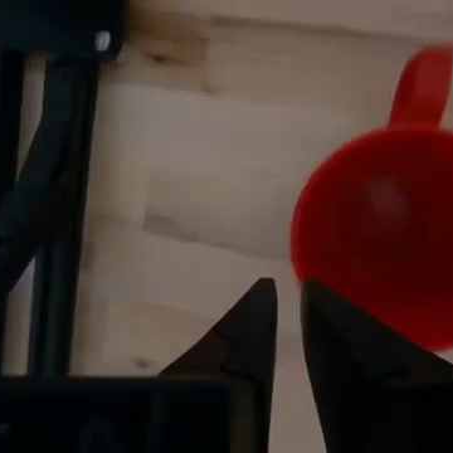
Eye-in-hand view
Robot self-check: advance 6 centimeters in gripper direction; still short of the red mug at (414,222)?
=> Yes
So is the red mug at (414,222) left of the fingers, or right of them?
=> right
